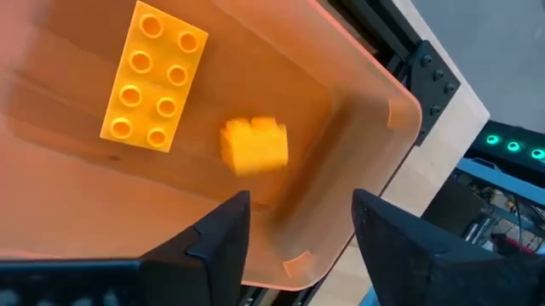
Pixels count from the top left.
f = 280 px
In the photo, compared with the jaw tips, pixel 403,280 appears lower.
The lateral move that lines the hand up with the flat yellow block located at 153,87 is 0.068 m to the left.
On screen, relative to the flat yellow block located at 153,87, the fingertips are lower.
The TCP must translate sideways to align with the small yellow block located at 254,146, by 0.024 m to the left.
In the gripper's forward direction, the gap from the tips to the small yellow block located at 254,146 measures 0.051 m.
